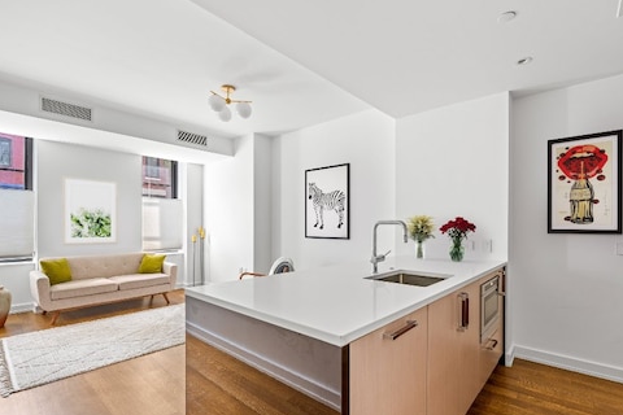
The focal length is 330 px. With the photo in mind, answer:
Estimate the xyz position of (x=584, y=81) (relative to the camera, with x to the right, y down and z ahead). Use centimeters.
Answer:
(224, -102, 268)

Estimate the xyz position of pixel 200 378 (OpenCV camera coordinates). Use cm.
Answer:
(-50, 78, 149)

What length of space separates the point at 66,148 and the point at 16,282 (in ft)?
6.55

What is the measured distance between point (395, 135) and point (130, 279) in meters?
4.18

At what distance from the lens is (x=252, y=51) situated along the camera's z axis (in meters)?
2.92

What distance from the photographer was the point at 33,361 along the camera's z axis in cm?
296

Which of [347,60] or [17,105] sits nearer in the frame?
[347,60]

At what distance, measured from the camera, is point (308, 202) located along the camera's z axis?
4.84 metres

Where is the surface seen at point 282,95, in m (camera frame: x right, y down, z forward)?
(-0.31, -1.24, 3.85)

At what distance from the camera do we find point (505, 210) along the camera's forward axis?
9.18ft

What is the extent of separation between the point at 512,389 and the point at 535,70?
7.95 feet

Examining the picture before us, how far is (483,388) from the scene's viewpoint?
234 cm

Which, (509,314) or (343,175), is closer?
(509,314)

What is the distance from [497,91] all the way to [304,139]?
2711mm

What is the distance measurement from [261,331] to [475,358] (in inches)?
59.8

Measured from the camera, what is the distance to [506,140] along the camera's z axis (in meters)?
2.85

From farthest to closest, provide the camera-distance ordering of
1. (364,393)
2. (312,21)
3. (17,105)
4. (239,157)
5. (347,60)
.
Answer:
(239,157) > (17,105) > (347,60) > (312,21) > (364,393)

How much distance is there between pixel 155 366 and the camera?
2863mm

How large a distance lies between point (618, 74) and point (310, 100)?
2.79 metres

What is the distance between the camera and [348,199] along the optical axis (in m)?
4.32

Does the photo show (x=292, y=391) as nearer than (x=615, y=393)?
Yes

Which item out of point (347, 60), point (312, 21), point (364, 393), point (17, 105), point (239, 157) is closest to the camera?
point (364, 393)

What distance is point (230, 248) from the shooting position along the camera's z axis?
5753mm
